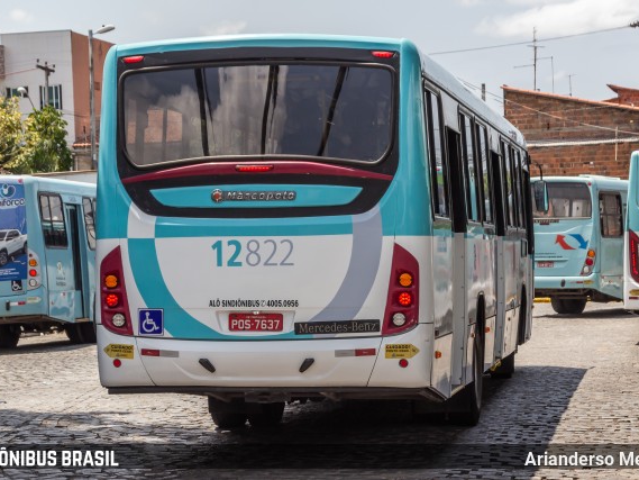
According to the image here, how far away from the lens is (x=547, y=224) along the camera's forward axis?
3235cm

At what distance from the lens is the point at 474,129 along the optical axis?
1309 cm

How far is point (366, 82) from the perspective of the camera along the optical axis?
391 inches

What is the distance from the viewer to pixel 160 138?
33.2 feet

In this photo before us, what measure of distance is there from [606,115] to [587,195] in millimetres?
26048

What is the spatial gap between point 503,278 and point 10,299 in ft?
37.7

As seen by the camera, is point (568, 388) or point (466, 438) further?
point (568, 388)

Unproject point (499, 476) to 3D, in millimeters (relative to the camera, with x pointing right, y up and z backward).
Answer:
(1155, -1516, -9471)

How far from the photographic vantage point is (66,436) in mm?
11906

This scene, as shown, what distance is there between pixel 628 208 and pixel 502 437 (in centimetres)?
1161

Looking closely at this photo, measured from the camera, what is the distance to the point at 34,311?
24.2 meters

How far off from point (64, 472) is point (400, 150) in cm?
315

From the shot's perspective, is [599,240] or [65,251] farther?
[599,240]

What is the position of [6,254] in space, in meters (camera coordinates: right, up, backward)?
(-5.13, -0.24, -24.05)

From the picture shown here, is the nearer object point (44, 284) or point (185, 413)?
point (185, 413)

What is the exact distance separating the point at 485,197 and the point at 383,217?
412 cm

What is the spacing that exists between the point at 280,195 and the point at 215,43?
3.92 ft

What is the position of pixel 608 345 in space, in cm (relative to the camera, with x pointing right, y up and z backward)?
(439, -161, -2244)

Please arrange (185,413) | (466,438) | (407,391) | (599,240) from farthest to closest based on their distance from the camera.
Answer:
1. (599,240)
2. (185,413)
3. (466,438)
4. (407,391)

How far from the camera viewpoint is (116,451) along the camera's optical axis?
36.2ft

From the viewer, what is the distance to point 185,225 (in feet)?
32.3

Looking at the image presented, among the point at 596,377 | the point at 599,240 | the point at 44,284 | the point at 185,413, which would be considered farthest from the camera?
the point at 599,240

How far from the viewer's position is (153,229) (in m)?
9.91
